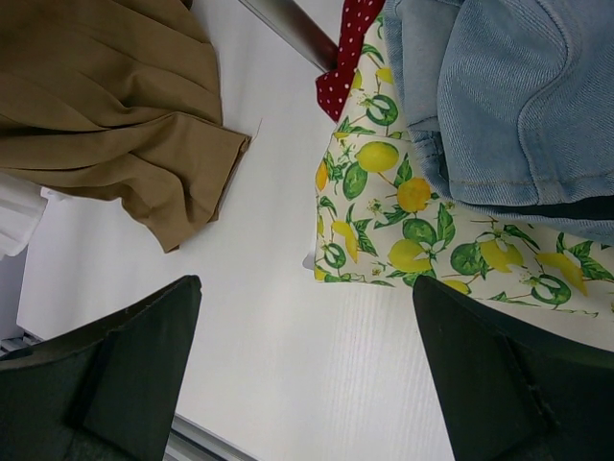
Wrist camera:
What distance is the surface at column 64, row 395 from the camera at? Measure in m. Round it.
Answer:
approximately 0.07 metres
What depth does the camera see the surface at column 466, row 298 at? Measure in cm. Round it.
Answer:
approximately 12 centimetres
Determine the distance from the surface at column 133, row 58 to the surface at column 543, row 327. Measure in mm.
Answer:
approximately 478 millimetres
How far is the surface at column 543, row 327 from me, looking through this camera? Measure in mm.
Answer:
approximately 273 millimetres
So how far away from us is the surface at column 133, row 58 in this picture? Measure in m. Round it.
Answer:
approximately 0.42 metres
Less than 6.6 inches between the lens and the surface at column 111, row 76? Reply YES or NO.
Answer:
NO
